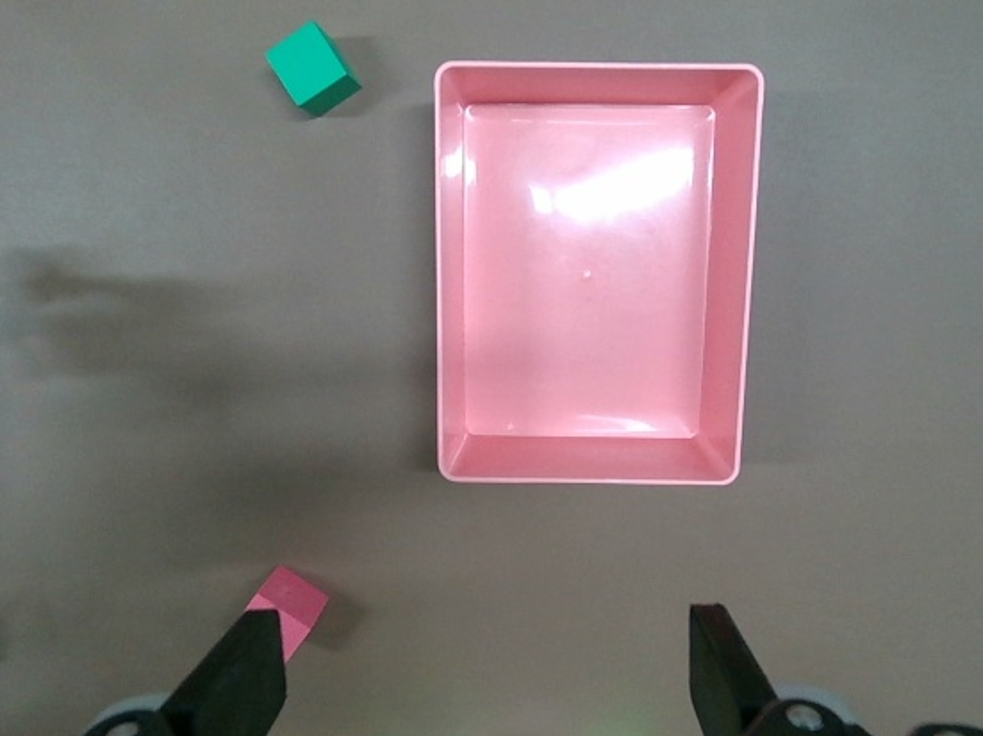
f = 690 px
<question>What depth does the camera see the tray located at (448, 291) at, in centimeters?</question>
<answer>55.8</answer>
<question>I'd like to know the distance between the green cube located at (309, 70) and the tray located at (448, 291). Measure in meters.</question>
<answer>0.210</answer>
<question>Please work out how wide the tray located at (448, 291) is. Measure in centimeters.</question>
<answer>24.3</answer>
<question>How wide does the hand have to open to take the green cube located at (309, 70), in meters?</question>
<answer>0.055</answer>
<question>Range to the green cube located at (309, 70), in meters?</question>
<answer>0.551</answer>
